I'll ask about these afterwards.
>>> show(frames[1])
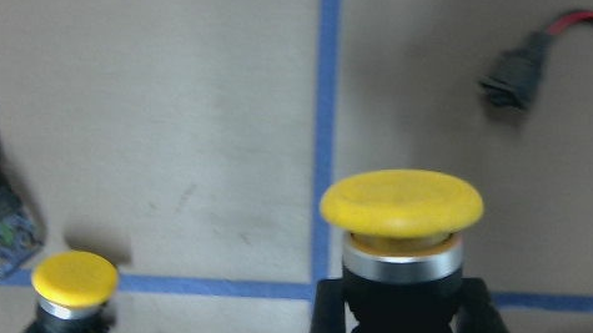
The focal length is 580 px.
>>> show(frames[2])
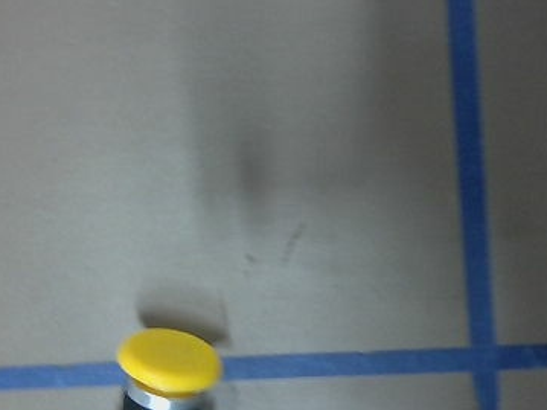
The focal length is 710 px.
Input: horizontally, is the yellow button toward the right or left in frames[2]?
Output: left
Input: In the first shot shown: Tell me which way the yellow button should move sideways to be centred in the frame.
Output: left
